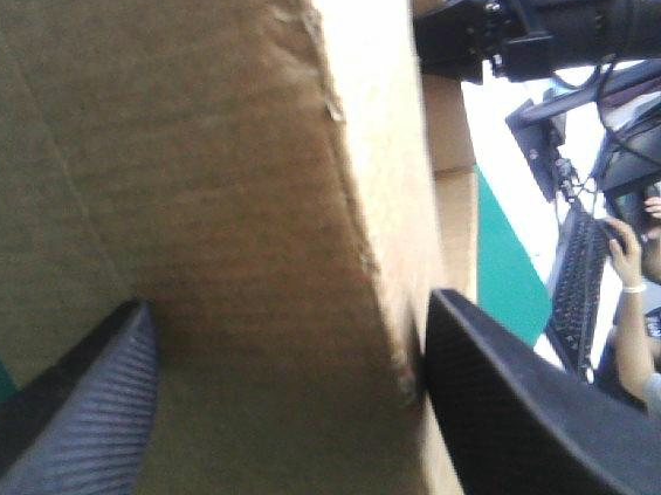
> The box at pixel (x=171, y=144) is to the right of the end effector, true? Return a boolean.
false
